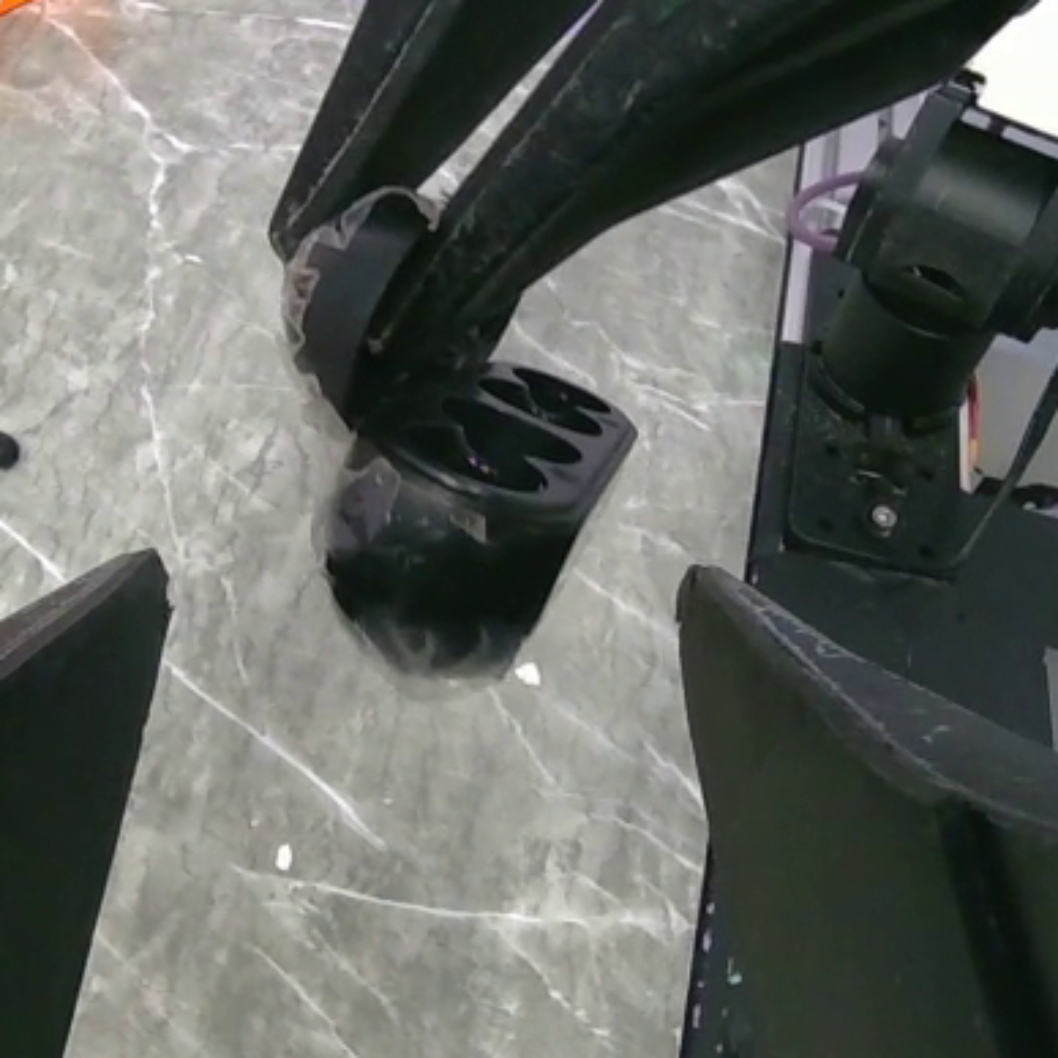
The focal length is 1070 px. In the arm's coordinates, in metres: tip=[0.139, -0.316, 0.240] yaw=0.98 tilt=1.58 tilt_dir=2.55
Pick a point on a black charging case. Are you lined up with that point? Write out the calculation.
Black charging case: at (478, 478)
Spot straight below the gripper: (420, 583)
Gap right in the picture ≈ 0.004 m
Gap up in the picture ≈ -0.021 m (measured in the arm's xy plane; from this camera angle, the point appears above the landing spot)
Picture right, in the arm's axes = (cos(yaw), sin(yaw)) = (cos(0.98), sin(0.98)) = (0.557, 0.830)
Picture up, in the arm's axes = (-sin(yaw), cos(yaw)) = (-0.830, 0.557)
Move = gap right · picture right + gap up · picture up = 0.004 · (0.557, 0.830) + (-0.021) · (-0.830, 0.557) = (0.020, -0.008) m
New position = tip + move = (0.139, -0.316) + (0.020, -0.008) = (0.159, -0.324) m
Length of the move = √(0.020² + (-0.008)²) = 0.022 m
Lined up (within 0.02 m)? 0.022 ≥ 0.02, so no
